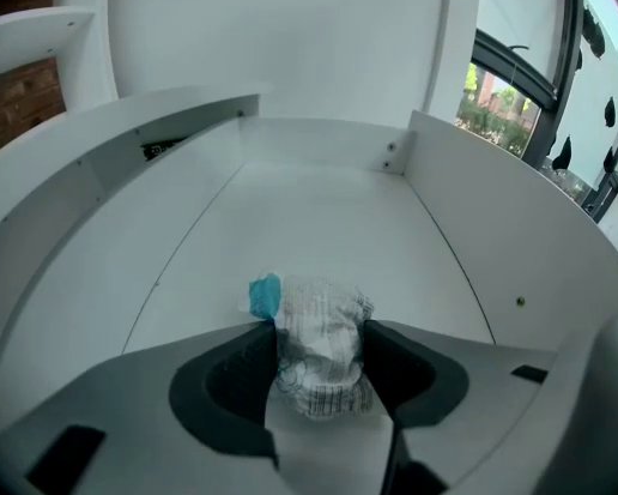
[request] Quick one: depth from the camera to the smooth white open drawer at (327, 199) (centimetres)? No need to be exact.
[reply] 22 cm
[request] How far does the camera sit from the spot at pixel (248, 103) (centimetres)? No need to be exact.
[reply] 24 cm
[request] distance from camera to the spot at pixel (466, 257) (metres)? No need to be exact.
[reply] 0.14 m
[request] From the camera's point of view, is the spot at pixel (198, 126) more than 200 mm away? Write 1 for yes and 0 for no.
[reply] 1
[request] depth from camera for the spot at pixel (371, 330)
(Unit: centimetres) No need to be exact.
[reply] 8 cm
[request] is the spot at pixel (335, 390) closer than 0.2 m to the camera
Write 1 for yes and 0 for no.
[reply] 1
